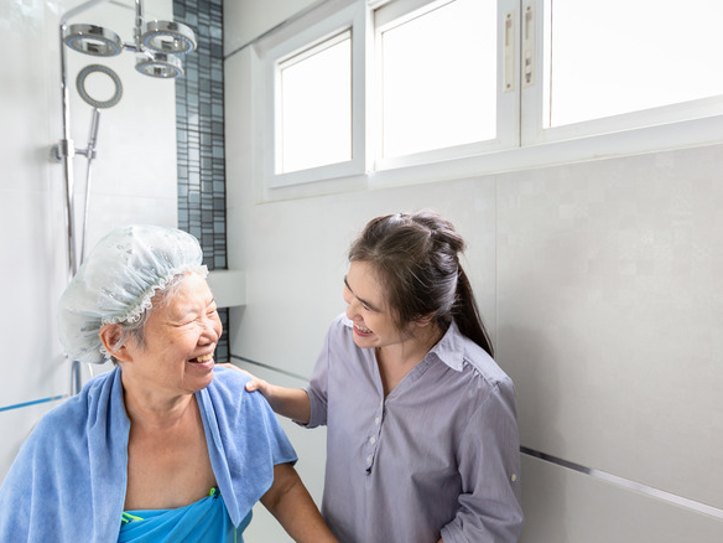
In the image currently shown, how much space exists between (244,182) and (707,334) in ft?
5.65

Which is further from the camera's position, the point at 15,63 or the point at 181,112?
the point at 181,112

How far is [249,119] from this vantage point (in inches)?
81.3

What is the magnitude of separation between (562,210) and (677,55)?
1.23 ft

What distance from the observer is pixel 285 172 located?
6.38ft

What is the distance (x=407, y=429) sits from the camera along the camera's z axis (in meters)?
1.01

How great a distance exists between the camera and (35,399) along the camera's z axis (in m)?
1.69

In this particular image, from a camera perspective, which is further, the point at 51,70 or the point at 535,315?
the point at 51,70

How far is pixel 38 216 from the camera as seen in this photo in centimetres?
168

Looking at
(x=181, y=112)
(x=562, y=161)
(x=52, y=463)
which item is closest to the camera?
(x=52, y=463)

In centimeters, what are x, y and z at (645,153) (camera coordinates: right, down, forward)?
(54, -22, 96)

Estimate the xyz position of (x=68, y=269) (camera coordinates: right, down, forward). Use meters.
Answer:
(-1.02, -0.01, 1.71)

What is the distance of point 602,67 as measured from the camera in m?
1.13

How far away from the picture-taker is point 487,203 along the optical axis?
1.21 metres

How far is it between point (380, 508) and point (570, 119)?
96 cm

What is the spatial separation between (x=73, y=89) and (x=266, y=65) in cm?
71

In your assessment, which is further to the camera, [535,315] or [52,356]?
[52,356]

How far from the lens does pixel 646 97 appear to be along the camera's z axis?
1.06 metres

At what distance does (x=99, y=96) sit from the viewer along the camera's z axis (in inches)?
69.6

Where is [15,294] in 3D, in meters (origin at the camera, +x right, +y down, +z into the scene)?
(-1.16, 0.08, 1.64)

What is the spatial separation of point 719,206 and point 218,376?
1048mm

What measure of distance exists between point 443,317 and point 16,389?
4.89 feet

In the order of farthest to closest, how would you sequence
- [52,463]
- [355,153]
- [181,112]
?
1. [181,112]
2. [355,153]
3. [52,463]
